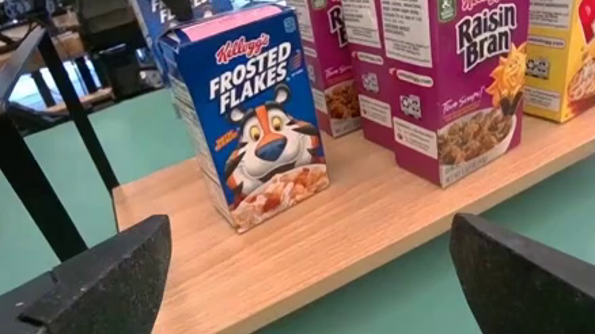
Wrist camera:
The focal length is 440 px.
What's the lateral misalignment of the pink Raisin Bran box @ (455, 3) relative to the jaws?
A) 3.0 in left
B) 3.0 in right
B
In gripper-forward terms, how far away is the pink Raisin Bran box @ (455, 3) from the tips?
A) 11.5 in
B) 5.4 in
B
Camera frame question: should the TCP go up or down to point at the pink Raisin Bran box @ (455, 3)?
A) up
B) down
A
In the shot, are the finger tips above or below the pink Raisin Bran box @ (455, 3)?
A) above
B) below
B
